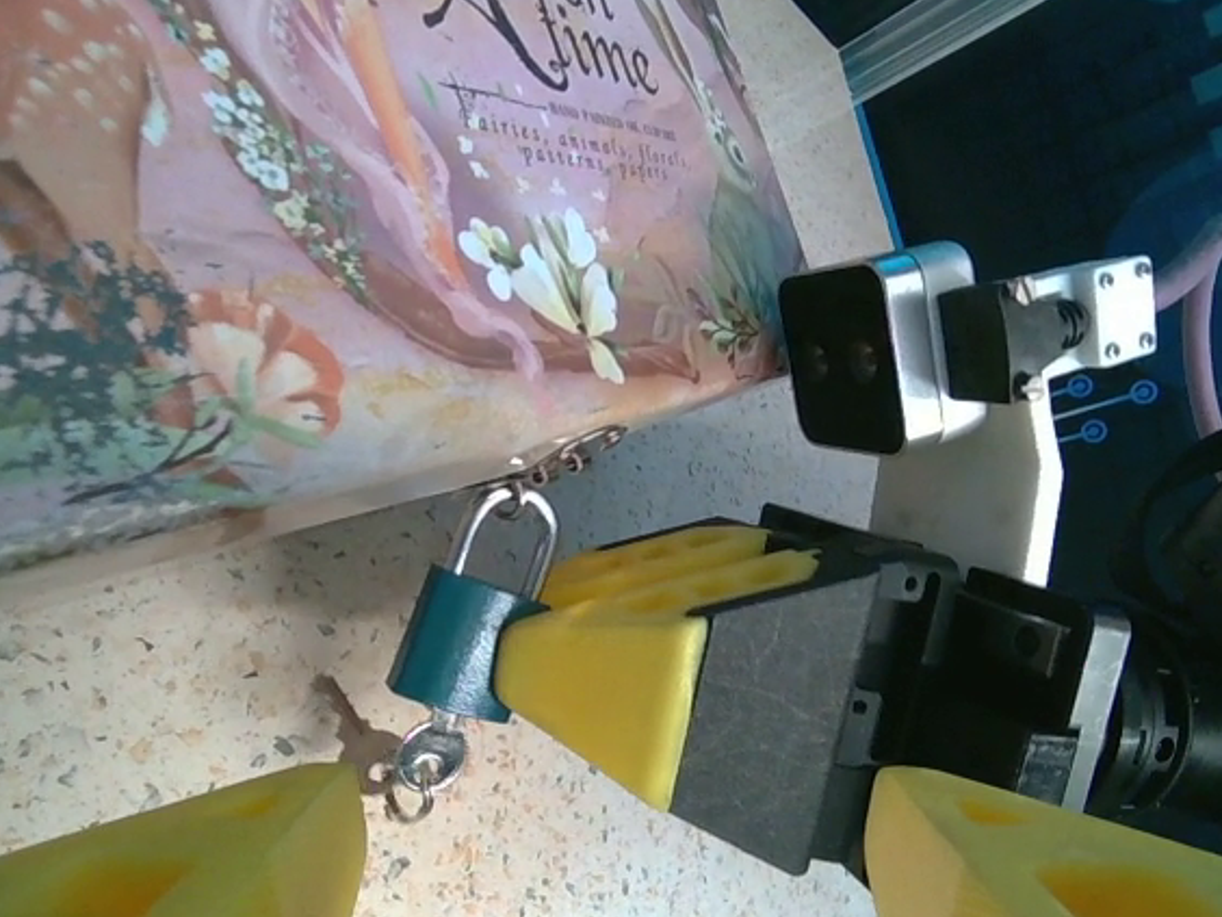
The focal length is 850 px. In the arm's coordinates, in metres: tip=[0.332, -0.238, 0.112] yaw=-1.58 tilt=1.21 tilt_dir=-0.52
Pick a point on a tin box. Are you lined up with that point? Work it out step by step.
Tin box: at (235, 263)
Going straight down, the gripper lands at: (480, 822)
Error right in the image ≈ -0.048 m
Error up in the image ≈ 0.054 m
Image right, in the arm's axes = (cos(yaw), sin(yaw)) = (cos(-1.58), sin(-1.58)) = (-0.009, -1.000)
Image up, in the arm's axes = (-sin(yaw), cos(yaw)) = (1.000, -0.009)
Move = error right · image right + error up · image up = -0.048 · (-0.009, -1.000) + 0.054 · (1.000, -0.009) = (0.054, 0.048) m
Target = tip + move = (0.332, -0.238) + (0.054, 0.048) = (0.386, -0.190) m
Distance to move = √(0.054² + 0.048²) = 0.072 m
Lined up (within 0.02 m)? 0.072 ≥ 0.02, so no
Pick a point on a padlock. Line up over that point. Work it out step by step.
Padlock: at (462, 642)
Going straight down, the gripper lands at: (480, 822)
Error right in the image ≈ 0.021 m, after correcting for the viewing angle (in raw pixels, the point is left of the landing spot)
Error up in the image ≈ 0.035 m
Image right, in the arm's axes = (cos(yaw), sin(yaw)) = (cos(-1.58), sin(-1.58)) = (-0.009, -1.000)
Image up, in the arm's axes = (-sin(yaw), cos(yaw)) = (1.000, -0.009)
Move = error right · image right + error up · image up = 0.021 · (-0.009, -1.000) + 0.035 · (1.000, -0.009) = (0.035, -0.021) m
Target = tip + move = (0.332, -0.238) + (0.035, -0.021) = (0.367, -0.259) m
Distance to move = √(0.035² + (-0.021)²) = 0.041 m
Lined up before moving (within 0.02 m)? 0.041 ≥ 0.02, so no
